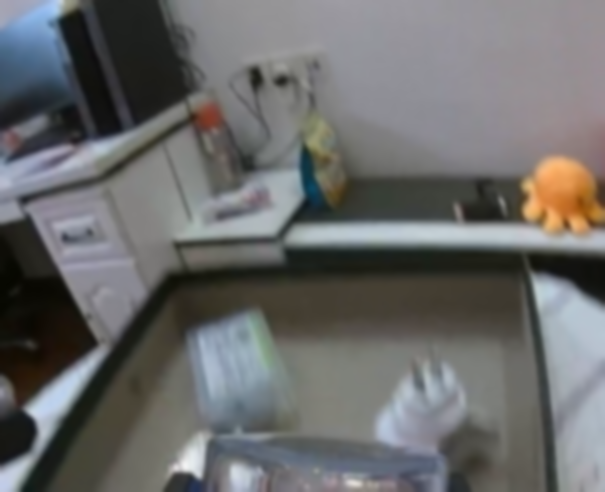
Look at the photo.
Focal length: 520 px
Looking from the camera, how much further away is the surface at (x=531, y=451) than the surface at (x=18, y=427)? 88 millimeters
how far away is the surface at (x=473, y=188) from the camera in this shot 1287 millimeters
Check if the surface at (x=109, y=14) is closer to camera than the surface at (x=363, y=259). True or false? False
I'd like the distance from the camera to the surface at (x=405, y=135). 1385 millimeters
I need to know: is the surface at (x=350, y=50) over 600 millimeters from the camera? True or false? True
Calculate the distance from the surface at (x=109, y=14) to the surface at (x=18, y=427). 1248 millimeters
